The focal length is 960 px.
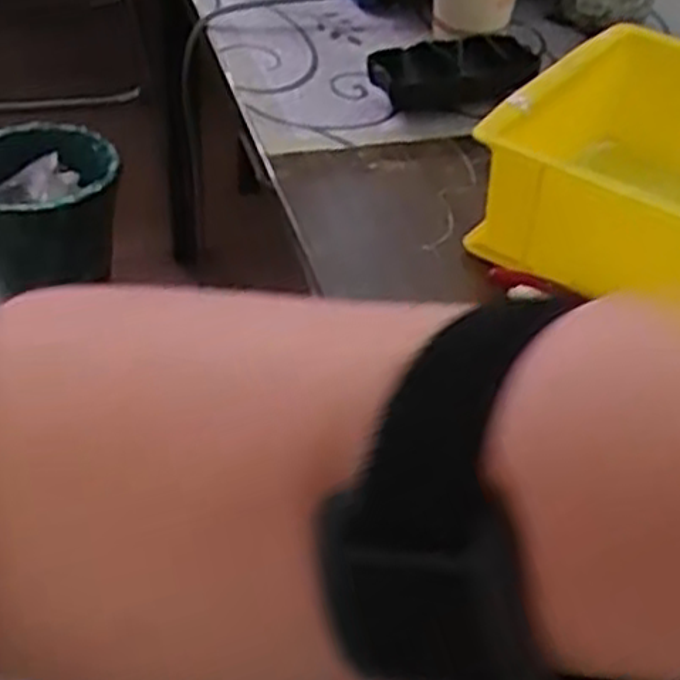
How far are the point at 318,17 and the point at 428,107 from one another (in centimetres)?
16.4

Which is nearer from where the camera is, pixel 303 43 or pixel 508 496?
pixel 508 496

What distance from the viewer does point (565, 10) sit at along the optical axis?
2.418 feet

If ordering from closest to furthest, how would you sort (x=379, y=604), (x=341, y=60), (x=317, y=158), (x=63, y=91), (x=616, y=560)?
(x=616, y=560), (x=379, y=604), (x=317, y=158), (x=341, y=60), (x=63, y=91)

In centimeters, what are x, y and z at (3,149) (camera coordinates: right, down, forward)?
(-46.1, -26.0, 128.8)

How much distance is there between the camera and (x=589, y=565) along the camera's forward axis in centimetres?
13.3

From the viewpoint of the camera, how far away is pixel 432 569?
0.470ft

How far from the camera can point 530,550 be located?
137 mm

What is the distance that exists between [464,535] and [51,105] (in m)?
1.882

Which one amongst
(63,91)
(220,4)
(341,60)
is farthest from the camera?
(63,91)

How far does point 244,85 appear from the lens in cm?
63.7

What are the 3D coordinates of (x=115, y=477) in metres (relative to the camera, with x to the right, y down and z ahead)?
(-0.048, 0.029, 0.206)

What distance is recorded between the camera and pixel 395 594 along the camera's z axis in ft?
0.486

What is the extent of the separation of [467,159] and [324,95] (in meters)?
0.115

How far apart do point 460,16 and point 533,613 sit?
59.8 cm

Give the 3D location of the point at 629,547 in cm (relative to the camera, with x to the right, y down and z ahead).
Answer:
(3.8, 2.7, 12.9)

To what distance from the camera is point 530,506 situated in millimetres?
136

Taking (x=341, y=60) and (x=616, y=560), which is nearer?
(x=616, y=560)

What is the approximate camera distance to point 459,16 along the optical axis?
0.672m

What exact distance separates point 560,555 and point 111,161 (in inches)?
50.80

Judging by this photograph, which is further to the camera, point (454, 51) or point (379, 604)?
point (454, 51)

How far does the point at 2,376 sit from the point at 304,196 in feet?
1.267

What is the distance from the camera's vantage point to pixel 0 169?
1.273 m
